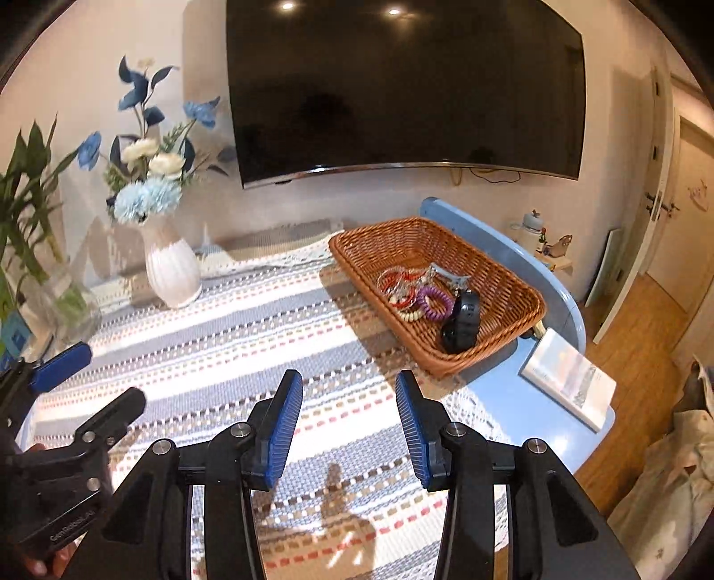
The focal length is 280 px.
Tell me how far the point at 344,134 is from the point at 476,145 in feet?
0.910

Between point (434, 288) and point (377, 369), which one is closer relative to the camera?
point (377, 369)

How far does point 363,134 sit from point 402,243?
19.8 centimetres

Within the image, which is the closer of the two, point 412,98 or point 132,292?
point 412,98

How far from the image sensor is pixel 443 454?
69mm

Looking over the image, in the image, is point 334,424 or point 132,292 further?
point 132,292

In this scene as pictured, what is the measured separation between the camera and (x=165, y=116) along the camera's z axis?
0.295m

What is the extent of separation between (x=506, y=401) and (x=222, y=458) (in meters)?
0.294

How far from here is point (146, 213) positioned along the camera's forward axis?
0.285 m

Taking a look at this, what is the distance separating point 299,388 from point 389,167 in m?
0.418

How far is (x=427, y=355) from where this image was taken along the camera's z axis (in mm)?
238

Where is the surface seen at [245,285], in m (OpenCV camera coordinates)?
(-0.180, -0.034, 0.444)

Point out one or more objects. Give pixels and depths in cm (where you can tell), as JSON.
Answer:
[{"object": "brown wicker basket", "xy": [500, 272], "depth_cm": 33.2}, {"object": "book", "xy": [567, 379], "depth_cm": 24.9}, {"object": "TV", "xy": [402, 89], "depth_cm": 33.8}, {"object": "silver clip", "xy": [452, 278], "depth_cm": 38.6}, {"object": "purple coil band", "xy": [435, 304]}, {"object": "black watch", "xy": [462, 321], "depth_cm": 25.7}]

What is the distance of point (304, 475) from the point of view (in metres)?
0.216

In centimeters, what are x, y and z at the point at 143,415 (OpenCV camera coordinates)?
(-25.8, 13.6, 25.1)

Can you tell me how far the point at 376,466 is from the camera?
221 millimetres

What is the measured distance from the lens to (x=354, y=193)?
1.764 feet

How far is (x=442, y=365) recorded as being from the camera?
0.749 ft
